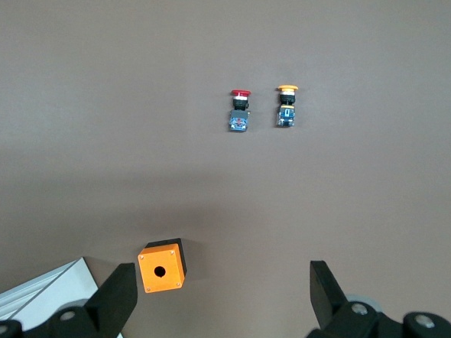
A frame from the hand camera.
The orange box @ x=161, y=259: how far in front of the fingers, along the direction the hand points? 381 mm along the approach axis.
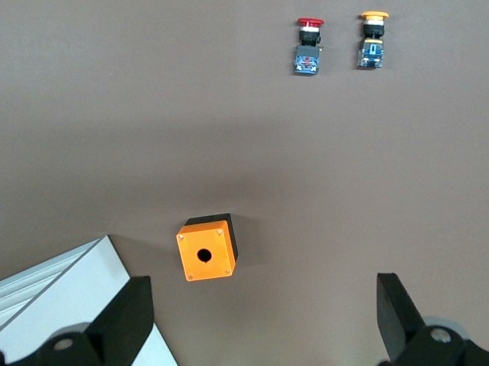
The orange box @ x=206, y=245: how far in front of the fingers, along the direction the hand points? 393 mm along the approach axis.
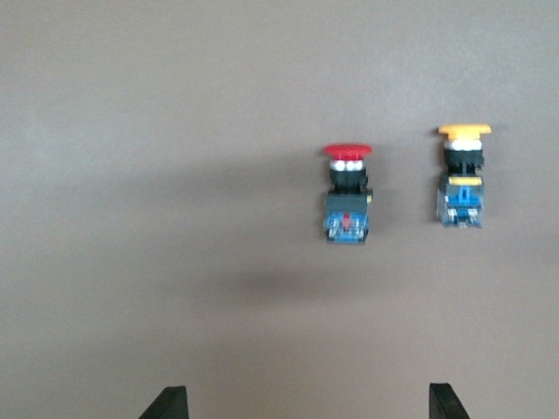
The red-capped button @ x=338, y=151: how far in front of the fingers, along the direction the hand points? 170 mm along the approach axis.
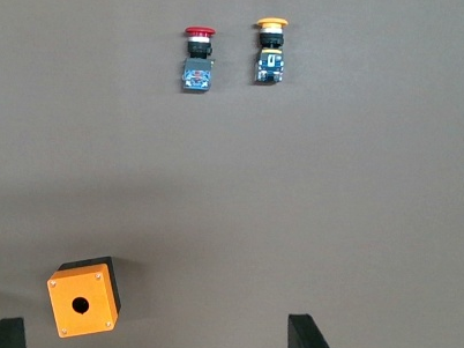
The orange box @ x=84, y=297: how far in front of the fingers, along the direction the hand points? 383 mm along the approach axis.
